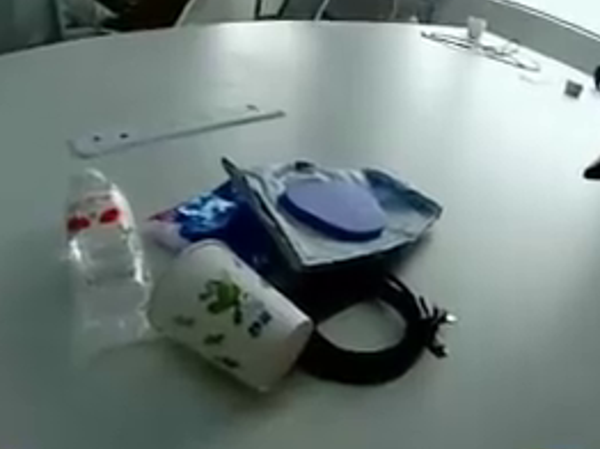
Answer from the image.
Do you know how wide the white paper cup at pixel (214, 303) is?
I'd estimate 5.6 cm.

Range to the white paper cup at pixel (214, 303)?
Looks like 27.2 cm.

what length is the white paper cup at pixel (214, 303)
Roughly 9.3 cm at its longest.

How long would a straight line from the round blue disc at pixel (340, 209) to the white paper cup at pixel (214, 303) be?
About 17.2 cm, straight-line.

